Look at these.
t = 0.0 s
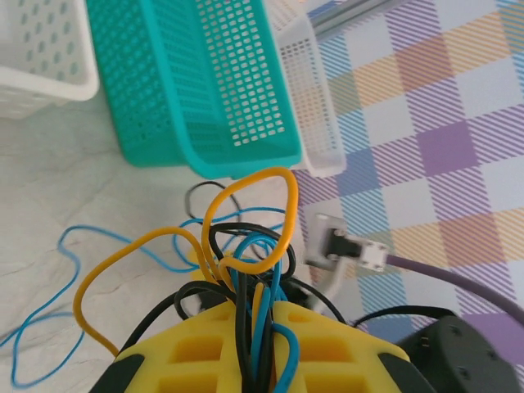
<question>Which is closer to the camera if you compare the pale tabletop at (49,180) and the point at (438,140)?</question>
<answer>the pale tabletop at (49,180)</answer>
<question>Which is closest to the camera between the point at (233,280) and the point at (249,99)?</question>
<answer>the point at (233,280)</answer>
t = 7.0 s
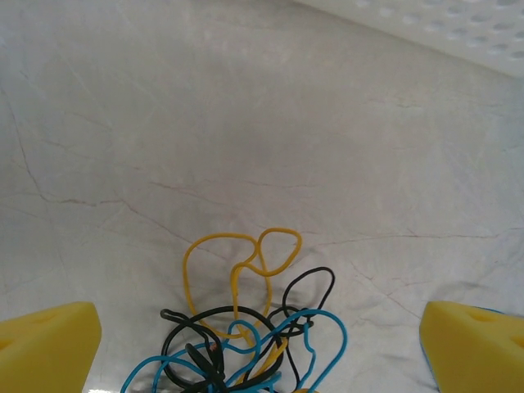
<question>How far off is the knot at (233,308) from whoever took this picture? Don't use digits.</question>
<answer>sixteen centimetres</answer>
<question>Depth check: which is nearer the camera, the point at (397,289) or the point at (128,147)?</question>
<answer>the point at (128,147)</answer>
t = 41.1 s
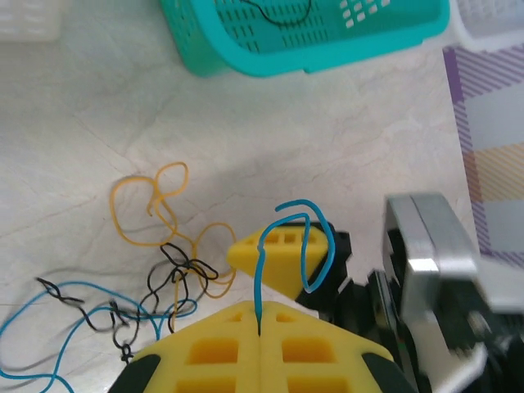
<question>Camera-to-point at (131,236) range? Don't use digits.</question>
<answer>twenty-four centimetres</answer>
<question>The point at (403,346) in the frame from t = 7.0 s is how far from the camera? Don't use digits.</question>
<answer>eighteen centimetres</answer>
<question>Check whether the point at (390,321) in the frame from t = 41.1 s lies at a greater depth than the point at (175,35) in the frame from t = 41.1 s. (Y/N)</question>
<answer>N</answer>
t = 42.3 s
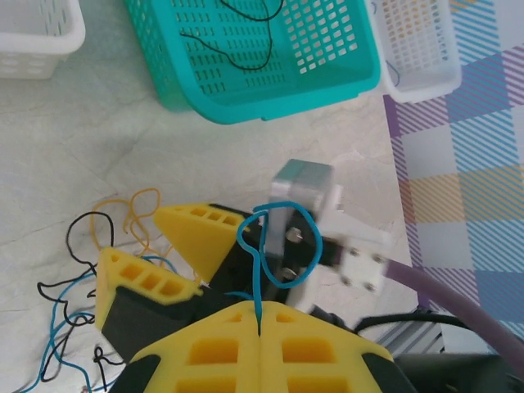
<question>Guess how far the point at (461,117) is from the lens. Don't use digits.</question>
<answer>fifty-four centimetres</answer>
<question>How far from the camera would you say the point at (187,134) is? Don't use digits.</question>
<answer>thirty-two centimetres</answer>
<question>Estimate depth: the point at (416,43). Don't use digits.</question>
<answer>fifty-five centimetres</answer>
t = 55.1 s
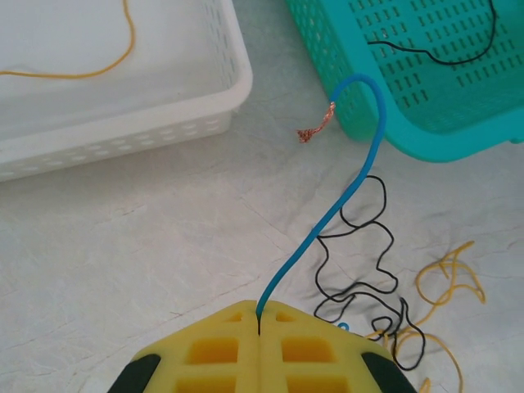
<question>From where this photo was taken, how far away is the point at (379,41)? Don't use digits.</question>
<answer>twenty-five centimetres</answer>
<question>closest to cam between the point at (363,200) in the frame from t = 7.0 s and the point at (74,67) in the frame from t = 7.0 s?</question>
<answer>the point at (74,67) in the frame from t = 7.0 s</answer>
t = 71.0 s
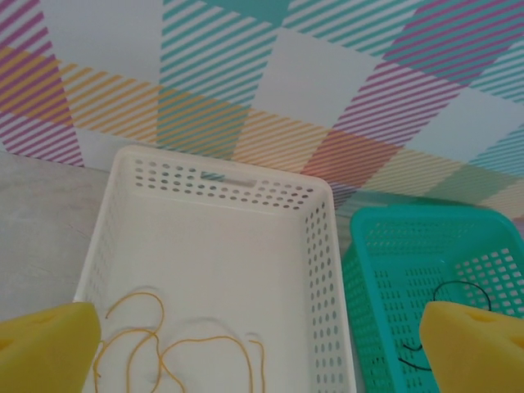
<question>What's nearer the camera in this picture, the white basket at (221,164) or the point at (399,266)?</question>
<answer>the white basket at (221,164)</answer>
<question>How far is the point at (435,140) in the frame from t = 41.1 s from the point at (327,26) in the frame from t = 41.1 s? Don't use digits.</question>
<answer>twenty-three centimetres</answer>
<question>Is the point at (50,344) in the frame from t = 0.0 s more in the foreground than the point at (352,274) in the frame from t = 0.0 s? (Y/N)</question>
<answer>Y</answer>
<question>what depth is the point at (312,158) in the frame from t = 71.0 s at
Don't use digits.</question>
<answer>thirty-eight centimetres</answer>
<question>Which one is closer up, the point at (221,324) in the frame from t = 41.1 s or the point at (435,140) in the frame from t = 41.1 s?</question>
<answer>the point at (221,324) in the frame from t = 41.1 s</answer>
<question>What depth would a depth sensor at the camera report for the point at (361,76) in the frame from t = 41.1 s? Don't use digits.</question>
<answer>thirty-eight centimetres</answer>
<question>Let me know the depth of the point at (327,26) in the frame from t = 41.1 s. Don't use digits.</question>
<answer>thirty-five centimetres</answer>
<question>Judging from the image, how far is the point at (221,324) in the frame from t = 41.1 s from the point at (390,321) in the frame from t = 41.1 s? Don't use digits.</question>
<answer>twelve centimetres</answer>
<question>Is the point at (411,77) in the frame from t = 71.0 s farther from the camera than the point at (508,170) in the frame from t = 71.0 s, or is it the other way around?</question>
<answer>the point at (508,170) in the frame from t = 71.0 s</answer>
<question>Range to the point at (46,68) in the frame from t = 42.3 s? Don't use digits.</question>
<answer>twenty-three centimetres</answer>
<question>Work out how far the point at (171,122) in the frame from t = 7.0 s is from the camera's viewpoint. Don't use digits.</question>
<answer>seventeen centimetres</answer>
